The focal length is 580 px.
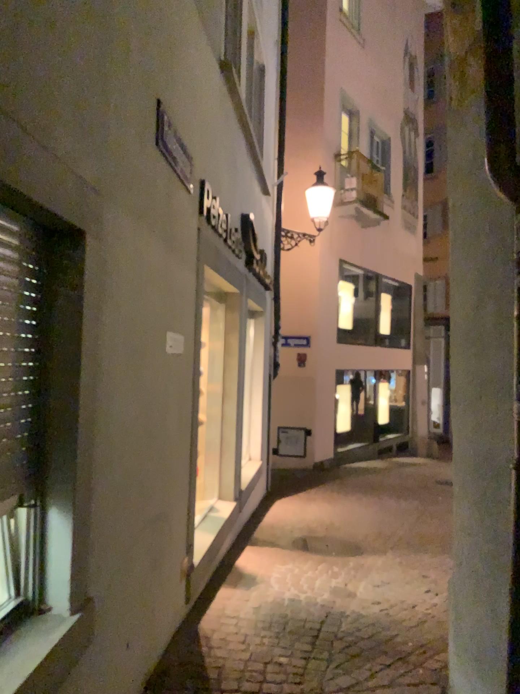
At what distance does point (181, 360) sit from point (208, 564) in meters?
1.71

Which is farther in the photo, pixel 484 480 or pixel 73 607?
pixel 484 480

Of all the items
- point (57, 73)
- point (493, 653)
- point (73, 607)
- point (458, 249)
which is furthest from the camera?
point (458, 249)

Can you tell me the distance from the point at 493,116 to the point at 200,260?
2.22m

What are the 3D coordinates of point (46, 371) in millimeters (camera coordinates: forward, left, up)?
(1689, 620, -93)

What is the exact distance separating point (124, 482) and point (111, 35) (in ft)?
5.30

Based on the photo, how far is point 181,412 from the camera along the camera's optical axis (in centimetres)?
324

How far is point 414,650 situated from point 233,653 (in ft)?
3.14

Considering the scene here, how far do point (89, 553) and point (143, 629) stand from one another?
871 mm

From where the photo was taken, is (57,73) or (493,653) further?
(493,653)

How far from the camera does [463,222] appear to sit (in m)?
2.43

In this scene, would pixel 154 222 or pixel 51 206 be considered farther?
pixel 154 222

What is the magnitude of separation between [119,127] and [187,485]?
213cm

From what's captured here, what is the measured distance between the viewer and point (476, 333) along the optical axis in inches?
91.3

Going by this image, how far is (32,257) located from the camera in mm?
1605

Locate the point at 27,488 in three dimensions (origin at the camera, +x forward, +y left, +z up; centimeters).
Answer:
(162, 65, -41)

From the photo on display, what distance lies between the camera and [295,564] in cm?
452

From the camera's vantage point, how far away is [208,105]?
383 centimetres

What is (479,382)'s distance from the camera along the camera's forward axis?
2.32 metres

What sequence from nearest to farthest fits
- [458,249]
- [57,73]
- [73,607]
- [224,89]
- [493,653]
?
[57,73] < [73,607] < [493,653] < [458,249] < [224,89]

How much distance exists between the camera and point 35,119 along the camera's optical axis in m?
1.43

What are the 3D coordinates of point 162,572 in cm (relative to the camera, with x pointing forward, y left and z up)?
(284, 47, -114)

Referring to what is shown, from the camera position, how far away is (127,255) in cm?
225
